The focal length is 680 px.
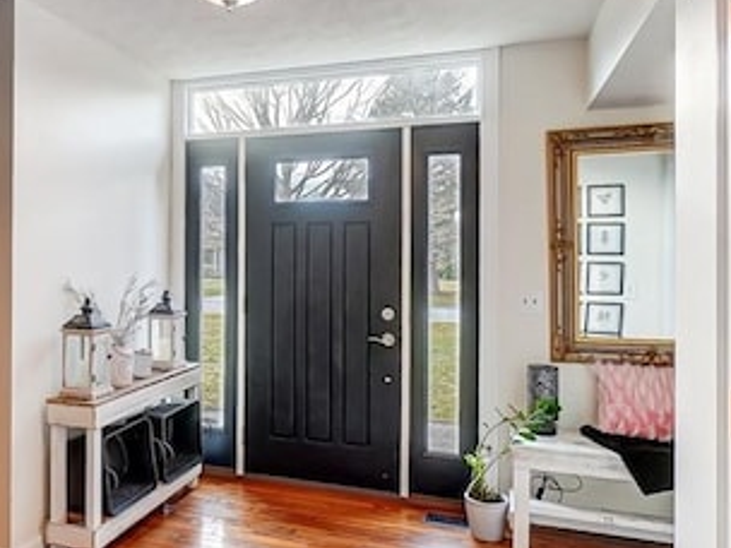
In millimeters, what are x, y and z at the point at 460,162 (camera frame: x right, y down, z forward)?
(506, -645, 4085)

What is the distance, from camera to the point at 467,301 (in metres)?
4.09

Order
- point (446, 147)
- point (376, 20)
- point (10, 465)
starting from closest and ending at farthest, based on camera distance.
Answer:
point (10, 465) → point (376, 20) → point (446, 147)

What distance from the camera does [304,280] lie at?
4257 mm

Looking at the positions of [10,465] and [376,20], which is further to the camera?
[376,20]

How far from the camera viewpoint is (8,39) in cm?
274

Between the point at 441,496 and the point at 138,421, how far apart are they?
6.00ft

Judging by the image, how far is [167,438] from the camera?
145 inches

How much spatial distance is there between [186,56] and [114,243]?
120 centimetres

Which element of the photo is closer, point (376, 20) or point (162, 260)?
point (376, 20)

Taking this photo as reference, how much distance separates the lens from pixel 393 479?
418cm

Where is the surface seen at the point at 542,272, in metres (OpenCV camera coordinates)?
(0.91, -0.01, 3.96)

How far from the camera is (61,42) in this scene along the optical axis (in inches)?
122

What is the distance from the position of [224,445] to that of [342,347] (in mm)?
1047

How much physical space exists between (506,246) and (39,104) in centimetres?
258

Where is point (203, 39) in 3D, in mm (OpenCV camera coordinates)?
(-893, -1279, 3584)

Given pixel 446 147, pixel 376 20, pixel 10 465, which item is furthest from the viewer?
pixel 446 147

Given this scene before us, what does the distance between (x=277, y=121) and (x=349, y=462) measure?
2.17m

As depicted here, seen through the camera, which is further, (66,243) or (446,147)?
(446,147)

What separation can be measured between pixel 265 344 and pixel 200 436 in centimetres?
71

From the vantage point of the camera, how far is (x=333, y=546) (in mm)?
3377

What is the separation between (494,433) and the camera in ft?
13.1

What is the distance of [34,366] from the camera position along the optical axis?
291cm
